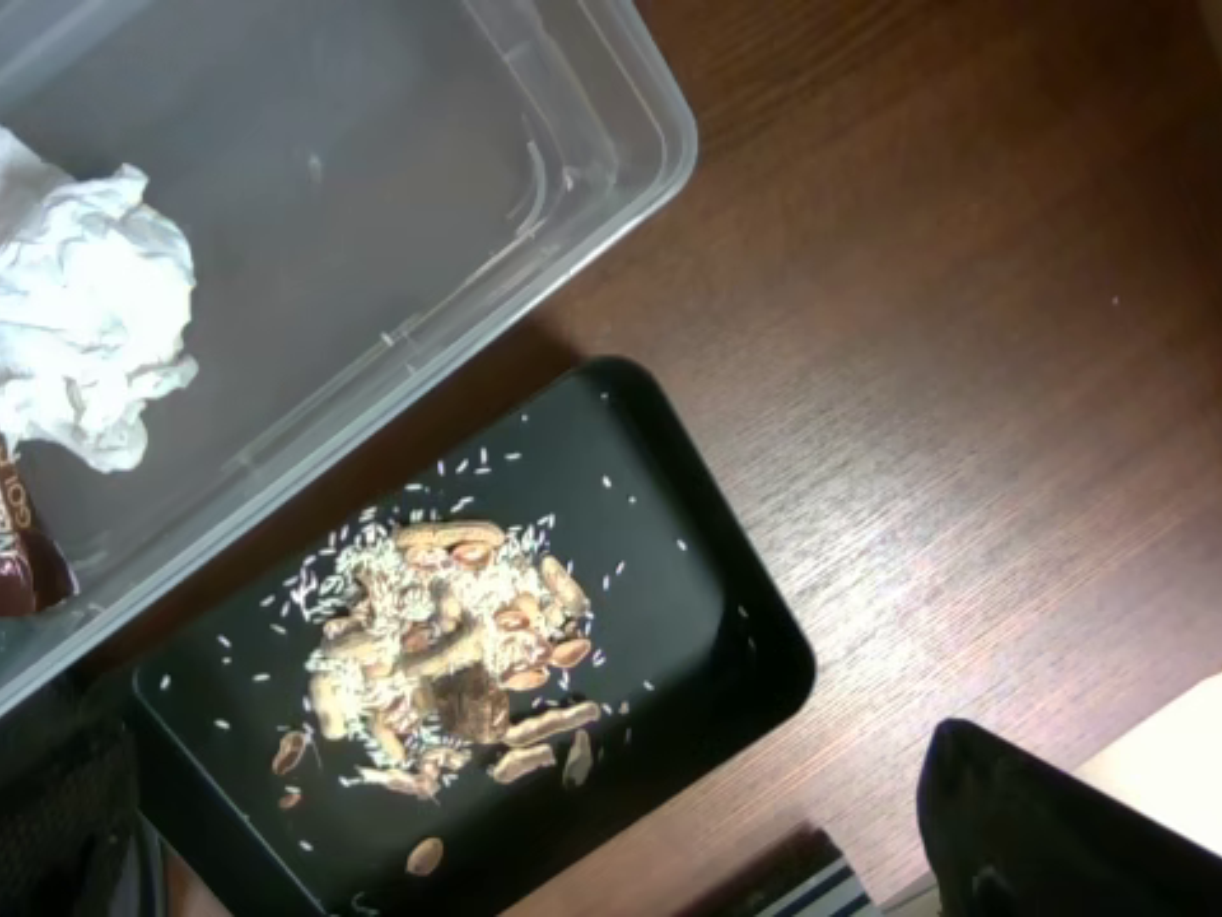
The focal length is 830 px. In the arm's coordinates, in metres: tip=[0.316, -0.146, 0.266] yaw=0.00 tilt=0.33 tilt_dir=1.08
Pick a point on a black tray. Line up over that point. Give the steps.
Black tray: at (696, 635)
Where the gripper would land: (427, 447)
Offset right in the image ≈ 0.128 m
Offset up in the image ≈ -0.094 m
Image right, in the arm's axes = (cos(yaw), sin(yaw)) = (cos(0.00), sin(0.00)) = (1.000, 0.000)
Image up, in the arm's axes = (-sin(yaw), cos(yaw)) = (0.000, 1.000)
Move = offset right * image right + offset up * image up = 0.128 * (1.000, 0.000) + (-0.094) * (0.000, 1.000) = (0.128, -0.094) m
New position = tip + move = (0.316, -0.146) + (0.128, -0.094) = (0.444, -0.240) m
Length of the move = sqrt(0.128^2 + (-0.094)^2) = 0.159 m
Lined up before the move (within 0.02 m)? 0.159 >= 0.02, so no
